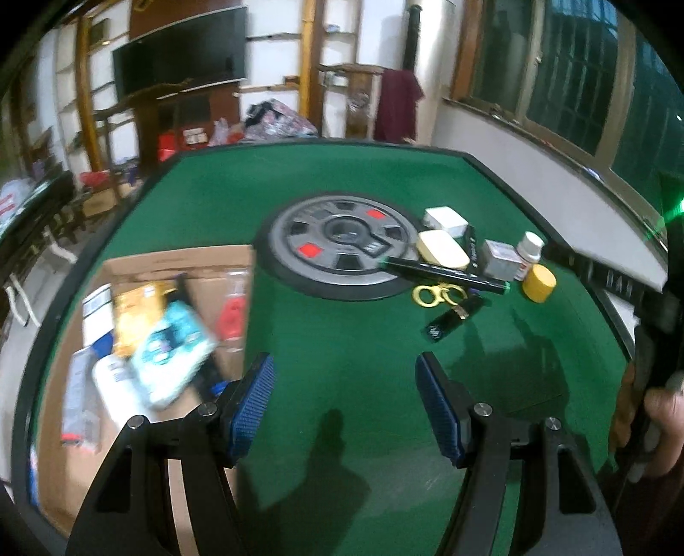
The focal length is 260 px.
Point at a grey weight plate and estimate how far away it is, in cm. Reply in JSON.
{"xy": [342, 248], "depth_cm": 31.4}
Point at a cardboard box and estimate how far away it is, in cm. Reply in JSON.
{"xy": [180, 265], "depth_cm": 24.6}
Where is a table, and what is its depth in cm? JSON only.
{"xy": [342, 179], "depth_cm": 45.2}
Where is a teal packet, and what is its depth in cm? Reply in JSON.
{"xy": [171, 355], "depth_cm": 16.7}
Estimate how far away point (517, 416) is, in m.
0.181
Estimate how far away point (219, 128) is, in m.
1.479
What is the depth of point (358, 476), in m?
0.153
